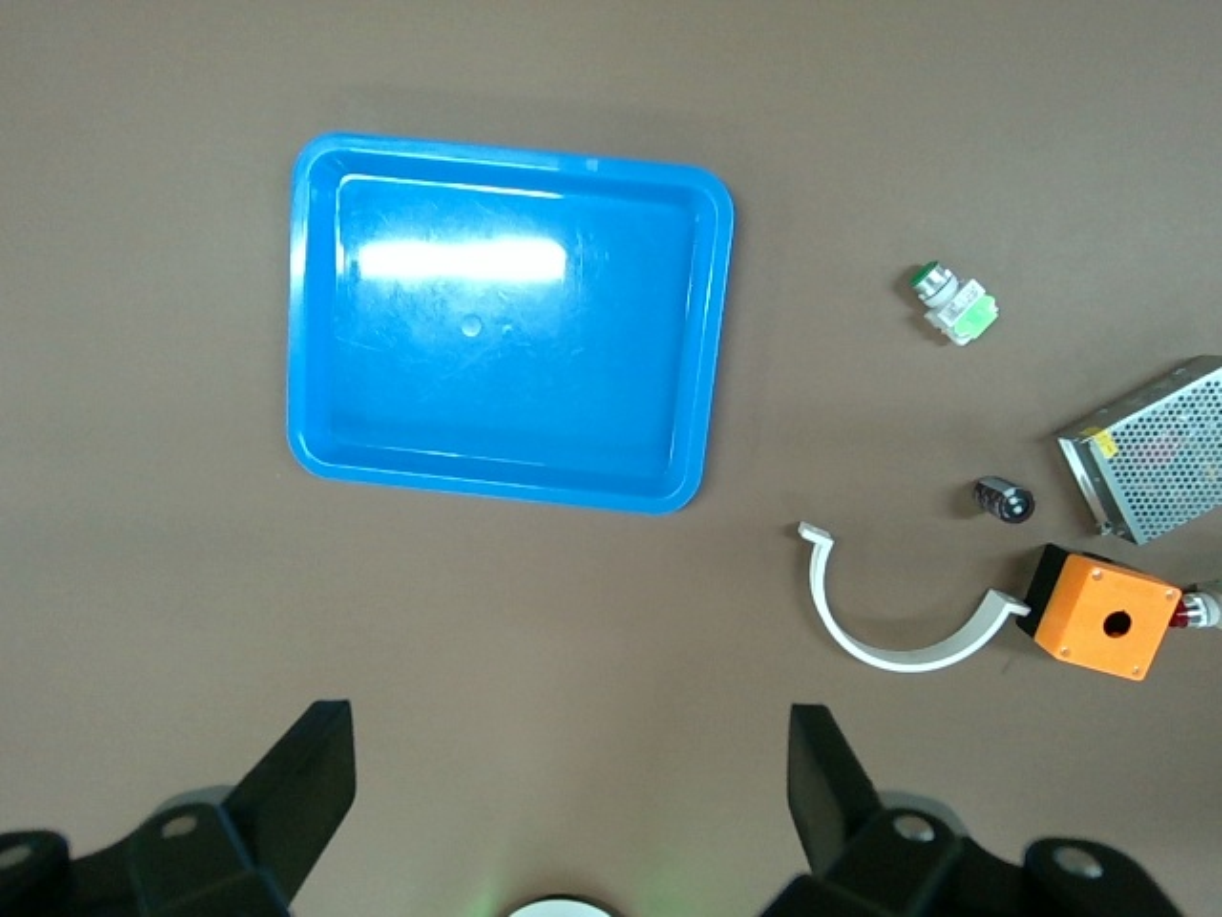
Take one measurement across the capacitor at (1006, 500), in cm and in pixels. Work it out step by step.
True size: about 4.9 cm
Edges: (974, 484), (1032, 513)
Size in the image = sqrt((1032 - 974)^2 + (513 - 484)^2) = 65 px
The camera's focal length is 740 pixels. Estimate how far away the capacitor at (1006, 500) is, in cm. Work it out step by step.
Distance = focal length * true size / size in the image = 740 * 4.9 / 65 = 55.8 cm
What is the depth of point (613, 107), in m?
0.56
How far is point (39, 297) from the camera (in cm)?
60.3
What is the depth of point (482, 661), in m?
0.65
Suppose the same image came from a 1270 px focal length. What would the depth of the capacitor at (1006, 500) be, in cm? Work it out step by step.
Distance = focal length * true size / size in the image = 1270 * 4.9 / 65 = 95.7 cm
